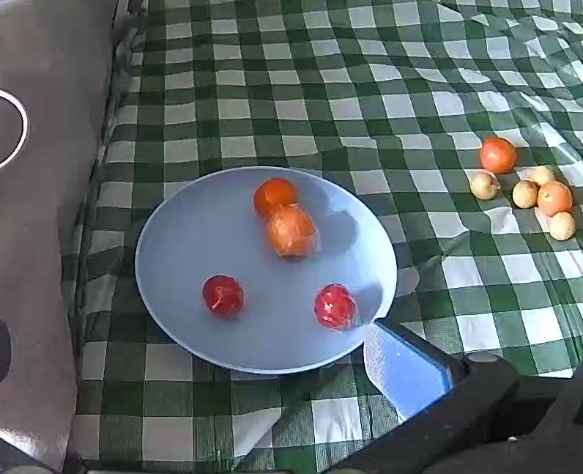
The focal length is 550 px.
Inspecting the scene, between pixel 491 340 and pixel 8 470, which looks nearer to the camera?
pixel 8 470

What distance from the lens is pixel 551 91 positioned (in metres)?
0.622

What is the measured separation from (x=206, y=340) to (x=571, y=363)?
285mm

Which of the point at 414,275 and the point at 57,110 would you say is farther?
the point at 414,275

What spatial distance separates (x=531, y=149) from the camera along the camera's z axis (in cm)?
55.0

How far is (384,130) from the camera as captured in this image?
0.555 m

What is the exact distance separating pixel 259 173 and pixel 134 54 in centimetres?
27.2

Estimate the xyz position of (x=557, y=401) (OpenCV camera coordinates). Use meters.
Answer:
(0.046, 0.028, 0.082)

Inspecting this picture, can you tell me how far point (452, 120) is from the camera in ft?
1.873

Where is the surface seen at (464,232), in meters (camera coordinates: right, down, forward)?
(0.153, -0.002, 0.464)

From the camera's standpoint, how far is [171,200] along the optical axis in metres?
0.429

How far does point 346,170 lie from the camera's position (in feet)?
1.666

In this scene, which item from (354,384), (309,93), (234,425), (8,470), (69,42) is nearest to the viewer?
(8,470)

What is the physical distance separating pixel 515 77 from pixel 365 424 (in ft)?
1.599

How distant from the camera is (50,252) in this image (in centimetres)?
31.0

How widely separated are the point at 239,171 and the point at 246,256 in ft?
0.260

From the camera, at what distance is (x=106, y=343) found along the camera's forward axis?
0.363 m
